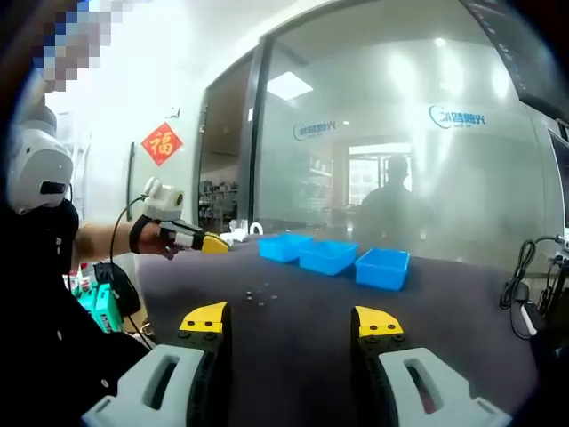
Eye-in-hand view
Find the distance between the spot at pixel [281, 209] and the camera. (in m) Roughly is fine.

roughly 0.98 metres

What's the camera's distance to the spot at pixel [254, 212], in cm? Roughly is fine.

roughly 110 centimetres

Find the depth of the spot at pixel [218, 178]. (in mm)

roughly 1666 millimetres

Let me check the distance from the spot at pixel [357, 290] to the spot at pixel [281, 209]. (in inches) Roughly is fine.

roughly 27 inches

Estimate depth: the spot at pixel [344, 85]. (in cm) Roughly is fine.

roughly 68 centimetres

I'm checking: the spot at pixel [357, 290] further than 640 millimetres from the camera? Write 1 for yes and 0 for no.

0

